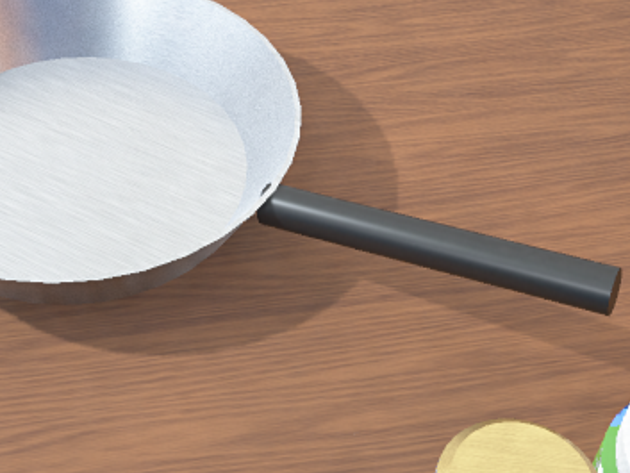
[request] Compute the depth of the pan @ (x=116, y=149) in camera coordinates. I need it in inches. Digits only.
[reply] 25.5
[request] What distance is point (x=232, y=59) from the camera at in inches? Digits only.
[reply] 26.4
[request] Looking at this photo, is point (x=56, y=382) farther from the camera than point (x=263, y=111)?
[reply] No
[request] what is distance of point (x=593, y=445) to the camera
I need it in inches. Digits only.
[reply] 21.4
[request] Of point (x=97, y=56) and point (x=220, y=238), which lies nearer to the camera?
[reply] point (x=220, y=238)
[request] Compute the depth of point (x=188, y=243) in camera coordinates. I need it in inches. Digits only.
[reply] 23.8
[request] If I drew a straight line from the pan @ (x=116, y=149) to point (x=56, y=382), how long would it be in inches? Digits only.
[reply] 6.2
